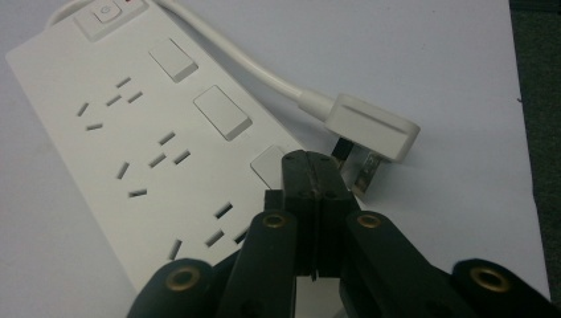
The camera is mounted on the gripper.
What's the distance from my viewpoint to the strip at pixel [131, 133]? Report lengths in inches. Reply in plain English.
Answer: I'd say 5.3 in.
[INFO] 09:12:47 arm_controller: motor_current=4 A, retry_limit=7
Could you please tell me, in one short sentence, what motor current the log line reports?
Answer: The log line reports a motor current of 4 A.
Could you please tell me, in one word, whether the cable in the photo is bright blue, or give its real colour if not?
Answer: White
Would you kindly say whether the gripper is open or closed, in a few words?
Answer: It looks closed.
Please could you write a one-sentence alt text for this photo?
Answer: A dark robotic gripper hovers over an extension lead and its plug on a pale surface.
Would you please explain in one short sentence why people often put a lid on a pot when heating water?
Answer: A lid keeps the heat in, so the water boils faster.
